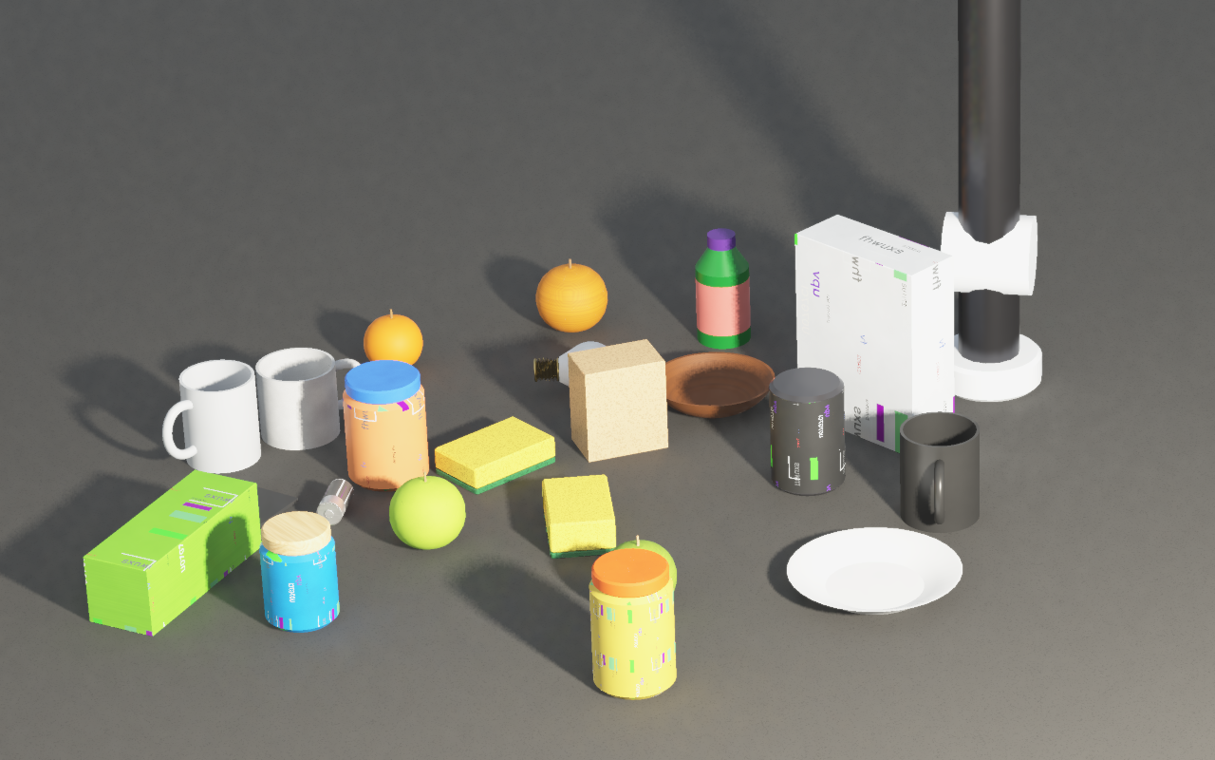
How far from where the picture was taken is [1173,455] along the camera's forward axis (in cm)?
422.6

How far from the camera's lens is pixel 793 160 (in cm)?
493.8

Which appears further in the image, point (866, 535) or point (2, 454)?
point (2, 454)

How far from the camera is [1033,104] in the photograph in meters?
5.063

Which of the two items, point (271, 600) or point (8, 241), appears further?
point (8, 241)

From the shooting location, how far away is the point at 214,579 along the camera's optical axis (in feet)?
13.305

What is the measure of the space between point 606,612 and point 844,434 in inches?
18.66

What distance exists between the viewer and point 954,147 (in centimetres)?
495.2

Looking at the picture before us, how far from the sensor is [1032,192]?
15.836 feet

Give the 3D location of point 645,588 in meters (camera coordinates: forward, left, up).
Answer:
(3.781, -0.035, -0.187)

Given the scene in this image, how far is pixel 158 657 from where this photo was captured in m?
3.935

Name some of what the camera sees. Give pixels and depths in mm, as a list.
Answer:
- can (807, 431): 4141 mm

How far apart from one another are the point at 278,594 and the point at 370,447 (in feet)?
0.947

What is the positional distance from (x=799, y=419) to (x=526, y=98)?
111.3 cm

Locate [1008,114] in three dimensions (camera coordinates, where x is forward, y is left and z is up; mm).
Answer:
(4233, -403, 267)

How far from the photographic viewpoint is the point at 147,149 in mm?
5041

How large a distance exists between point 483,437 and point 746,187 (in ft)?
2.406

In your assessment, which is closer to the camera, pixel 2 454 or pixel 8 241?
pixel 2 454
